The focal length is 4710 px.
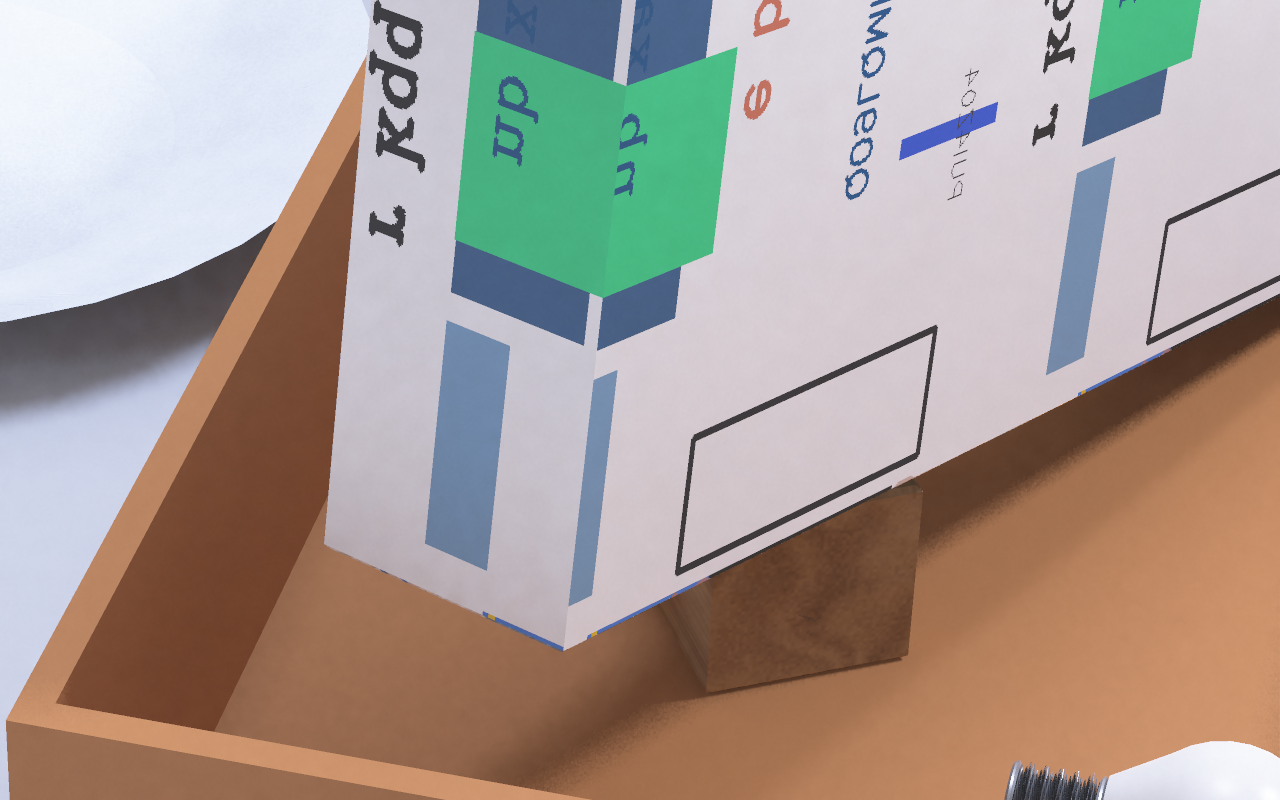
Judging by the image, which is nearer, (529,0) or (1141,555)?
(529,0)

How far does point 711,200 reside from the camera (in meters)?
0.770

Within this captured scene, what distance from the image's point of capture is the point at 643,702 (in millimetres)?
881

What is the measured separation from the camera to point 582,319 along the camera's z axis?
2.485 ft

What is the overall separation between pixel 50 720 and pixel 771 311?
0.140 meters

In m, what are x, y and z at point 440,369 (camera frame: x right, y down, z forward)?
(-0.033, -0.005, 0.779)

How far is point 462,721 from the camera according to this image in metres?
0.875

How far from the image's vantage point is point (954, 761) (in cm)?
87.1

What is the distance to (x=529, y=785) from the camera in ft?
2.823

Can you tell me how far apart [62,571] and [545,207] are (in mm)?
194

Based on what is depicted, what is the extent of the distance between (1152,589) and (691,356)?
0.168 meters

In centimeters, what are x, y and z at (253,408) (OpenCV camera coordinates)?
(-7.0, 0.2, 85.9)

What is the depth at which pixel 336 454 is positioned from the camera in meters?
0.799

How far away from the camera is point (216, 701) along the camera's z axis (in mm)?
868

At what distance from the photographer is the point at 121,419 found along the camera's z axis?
954mm

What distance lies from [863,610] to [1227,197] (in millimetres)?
115

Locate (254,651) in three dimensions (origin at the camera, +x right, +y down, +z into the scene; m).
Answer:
(-0.073, 0.047, 0.889)

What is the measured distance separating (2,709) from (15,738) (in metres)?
0.120

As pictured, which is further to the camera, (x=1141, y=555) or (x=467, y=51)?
(x=1141, y=555)

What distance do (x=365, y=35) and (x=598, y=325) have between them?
293mm

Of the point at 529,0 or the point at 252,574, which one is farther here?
the point at 252,574
